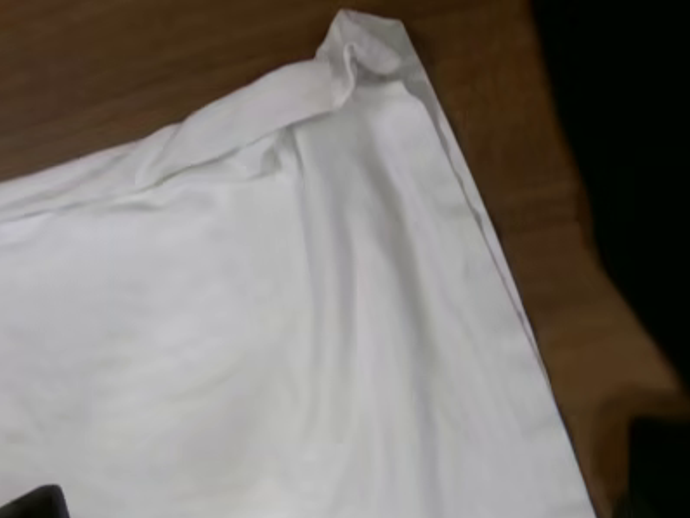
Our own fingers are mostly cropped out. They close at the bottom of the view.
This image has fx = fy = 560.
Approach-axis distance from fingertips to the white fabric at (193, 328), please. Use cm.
23.1
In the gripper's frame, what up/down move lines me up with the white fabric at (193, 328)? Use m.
down: 0.079
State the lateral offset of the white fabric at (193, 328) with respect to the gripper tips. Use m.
left: 0.097
